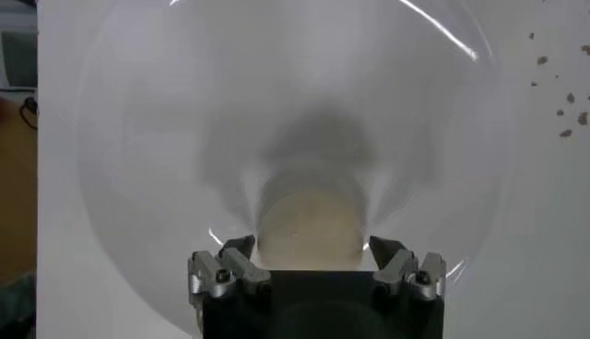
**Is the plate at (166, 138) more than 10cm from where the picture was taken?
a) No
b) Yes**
b

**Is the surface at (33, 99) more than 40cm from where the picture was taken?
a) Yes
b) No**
a

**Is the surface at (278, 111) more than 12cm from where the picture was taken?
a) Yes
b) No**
a

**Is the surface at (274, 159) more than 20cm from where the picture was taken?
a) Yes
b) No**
a

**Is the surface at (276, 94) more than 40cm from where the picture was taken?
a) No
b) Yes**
a

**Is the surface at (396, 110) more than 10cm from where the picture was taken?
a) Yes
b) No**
a

